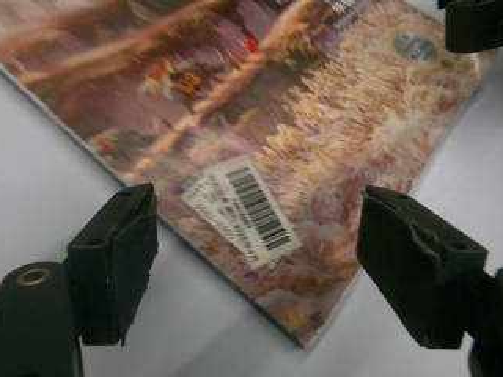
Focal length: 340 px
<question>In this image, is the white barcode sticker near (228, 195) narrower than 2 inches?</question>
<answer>Yes.</answer>
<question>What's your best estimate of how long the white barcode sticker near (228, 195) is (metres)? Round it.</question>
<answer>Approx. 0.04 metres.</answer>
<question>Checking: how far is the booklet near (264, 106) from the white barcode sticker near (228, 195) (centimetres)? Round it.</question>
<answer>Approx. 5 centimetres.</answer>
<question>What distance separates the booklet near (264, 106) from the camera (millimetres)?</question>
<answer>Approx. 151 millimetres.</answer>
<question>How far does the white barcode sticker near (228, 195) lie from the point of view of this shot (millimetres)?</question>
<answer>Approx. 131 millimetres.</answer>
